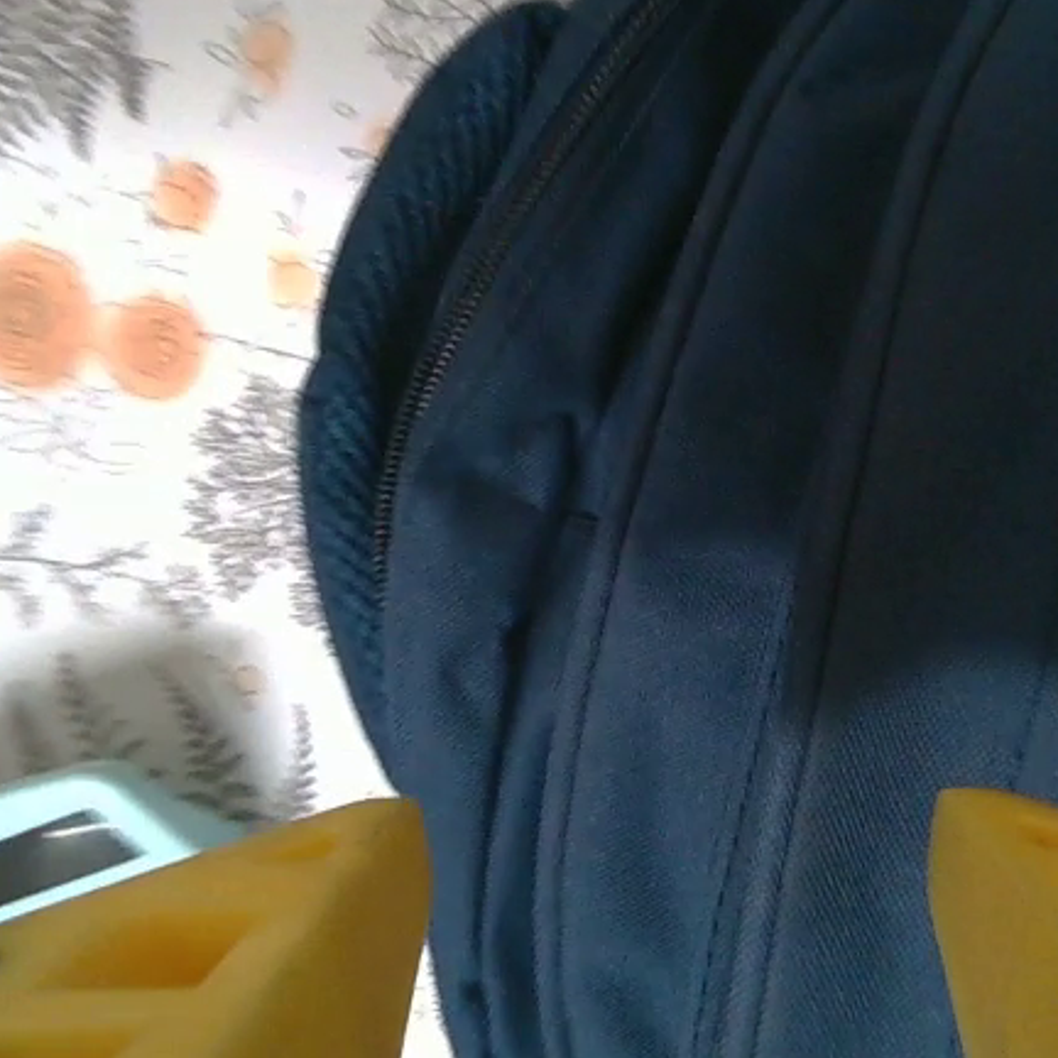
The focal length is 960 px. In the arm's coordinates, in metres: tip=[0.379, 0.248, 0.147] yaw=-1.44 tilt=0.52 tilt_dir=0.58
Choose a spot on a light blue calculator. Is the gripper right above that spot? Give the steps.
Light blue calculator: pixel (30, 843)
Where the gripper would land: (805, 642)
Error right in the picture ≈ -0.173 m
Error up in the picture ≈ -0.044 m
Picture right, in the arm's axes = (cos(yaw), sin(yaw)) = (cos(-1.44), sin(-1.44)) = (0.130, -0.991)
Picture up, in the arm's axes = (-sin(yaw), cos(yaw)) = (0.991, 0.130)
Move = error right × picture right + error up × picture up = -0.173 × (0.130, -0.991) + (-0.044) × (0.991, 0.130) = (-0.066, 0.166) m
Target = tip + move = (0.379, 0.248) + (-0.066, 0.166) = (0.313, 0.414) m
Distance to move = √((-0.066)² + 0.166²) = 0.179 m
Lined up (within 0.02 m)? 0.179 ≥ 0.02, so no
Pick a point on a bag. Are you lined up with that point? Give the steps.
Bag: pixel (1010, 194)
Where the gripper would land: (805, 642)
Error right in the picture ≈ 0.037 m
Error up in the picture ≈ 0.071 m
Picture right, in the arm's axes = (cos(yaw), sin(yaw)) = (cos(-1.44), sin(-1.44)) = (0.130, -0.991)
Picture up, in the arm's axes = (-sin(yaw), cos(yaw)) = (0.991, 0.130)
Move = error right × picture right + error up × picture up = 0.037 × (0.130, -0.991) + 0.071 × (0.991, 0.130) = (0.075, -0.027) m
Target = tip + move = (0.379, 0.248) + (0.075, -0.027) = (0.454, 0.221) m
Distance to move = √(0.075² + (-0.027)²) = 0.080 m
Lined up (within 0.02 m)? 0.080 ≥ 0.02, so no
